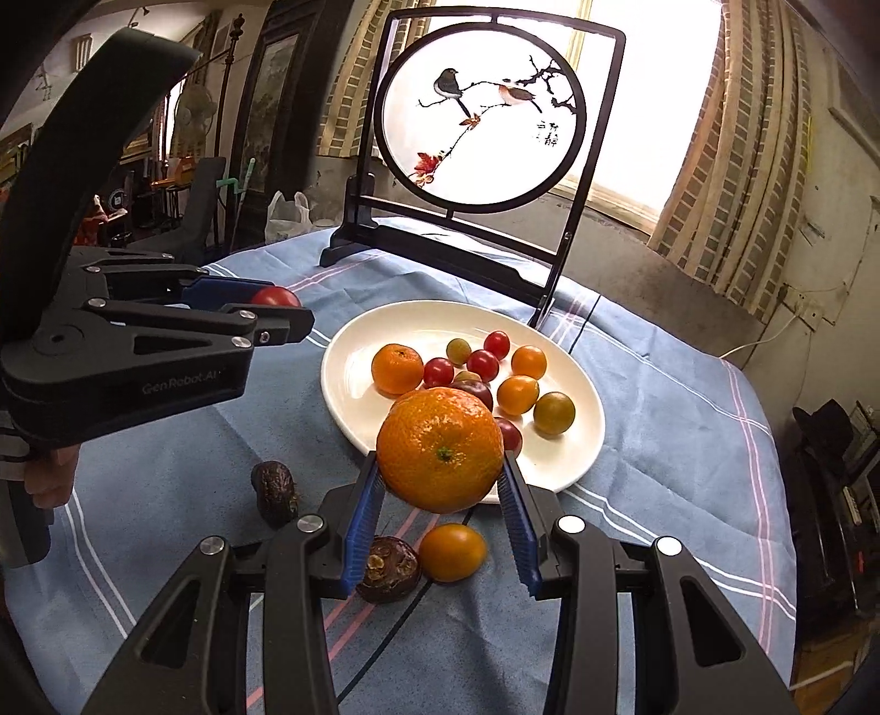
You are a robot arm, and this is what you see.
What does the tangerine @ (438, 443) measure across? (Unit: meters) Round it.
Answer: Just about 0.04 meters.
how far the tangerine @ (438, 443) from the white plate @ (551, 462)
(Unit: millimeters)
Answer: They're about 192 millimeters apart.
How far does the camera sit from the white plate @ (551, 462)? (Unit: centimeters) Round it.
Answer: That's 26 centimeters.
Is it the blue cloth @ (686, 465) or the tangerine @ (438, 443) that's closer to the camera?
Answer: Should be the tangerine.
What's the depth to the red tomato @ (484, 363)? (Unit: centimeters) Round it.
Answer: Somewhere near 32 centimeters.
